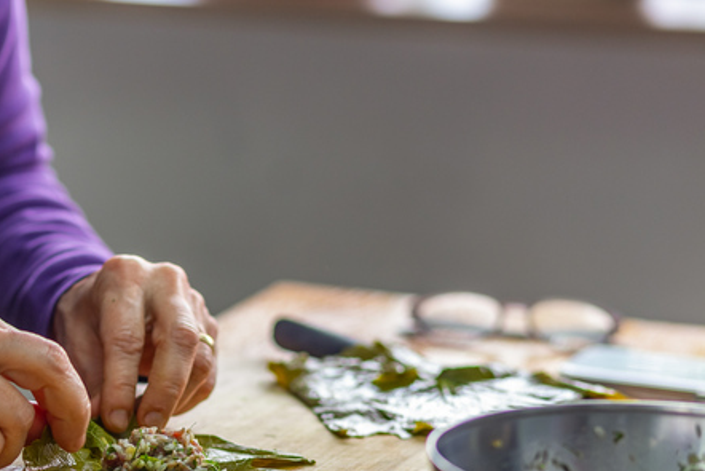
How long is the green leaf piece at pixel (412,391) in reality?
0.22 m
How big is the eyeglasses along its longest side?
0.16 m
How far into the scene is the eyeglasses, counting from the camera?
1.53 m
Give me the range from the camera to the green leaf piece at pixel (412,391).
1.23 m
